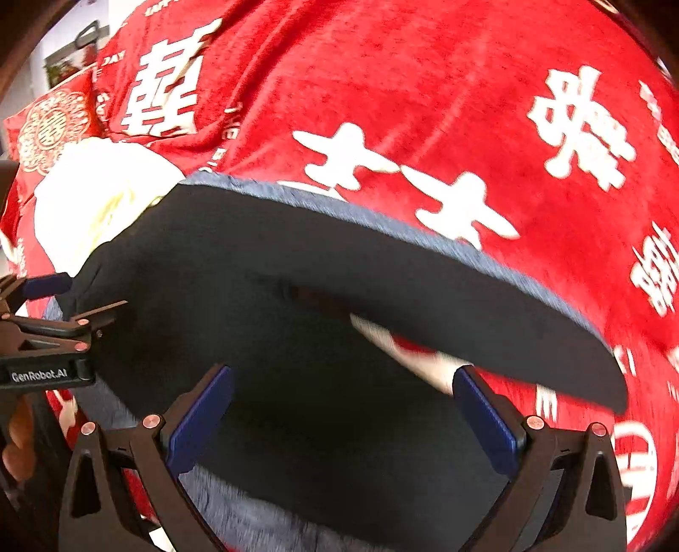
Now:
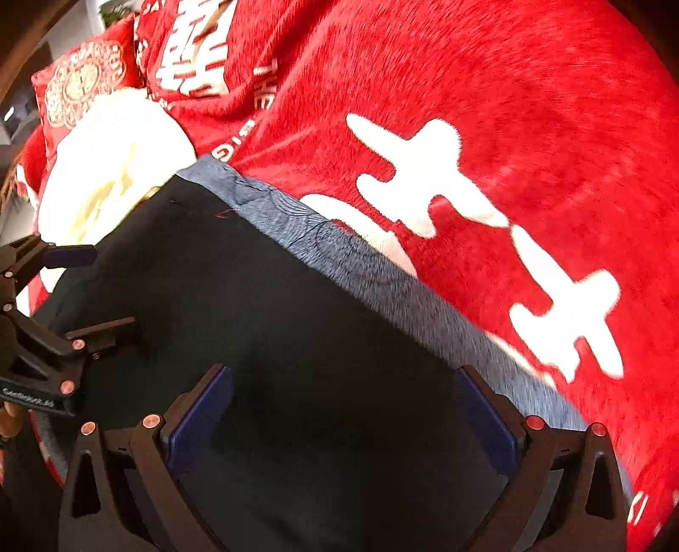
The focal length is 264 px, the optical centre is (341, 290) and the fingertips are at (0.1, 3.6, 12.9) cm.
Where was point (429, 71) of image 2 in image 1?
[339, 97]
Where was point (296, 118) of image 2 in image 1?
[258, 140]
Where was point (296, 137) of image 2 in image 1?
[260, 152]
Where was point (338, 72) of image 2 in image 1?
[285, 107]
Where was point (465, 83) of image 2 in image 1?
[360, 99]
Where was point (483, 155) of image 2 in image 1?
[374, 135]
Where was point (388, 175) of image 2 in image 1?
[324, 161]
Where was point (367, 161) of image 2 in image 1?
[310, 156]
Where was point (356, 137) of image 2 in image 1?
[301, 144]
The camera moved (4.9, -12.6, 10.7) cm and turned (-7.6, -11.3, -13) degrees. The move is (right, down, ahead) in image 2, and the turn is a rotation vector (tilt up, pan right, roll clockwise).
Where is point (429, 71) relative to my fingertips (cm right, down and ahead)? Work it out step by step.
Same point in image 1: (339, 97)
Lens distortion: too large to triangulate
Estimated depth ≈ 14.0 cm
Right of the camera ≈ 6.7 cm
Down from the camera ≈ -16.6 cm
From the fingertips = (right, down, depth) - fingertips = (6.7, -16.6, 14.0) - (0.1, 3.6, 12.9) = (6.6, -20.2, 1.1) cm
Would closing now pinch that exact spot? no
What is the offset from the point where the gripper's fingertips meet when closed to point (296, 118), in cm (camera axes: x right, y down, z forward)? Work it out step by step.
Same point in image 1: (258, 140)
Lens distortion: too large to triangulate
Estimated depth ≈ 25.0 cm
Right of the camera ≈ -5.1 cm
Down from the camera ≈ -19.4 cm
From the fingertips = (right, down, depth) - fingertips = (-5.1, -19.4, 25.0) - (0.1, 3.6, 12.9) = (-5.2, -23.0, 12.1) cm
Would closing now pinch that exact spot? no
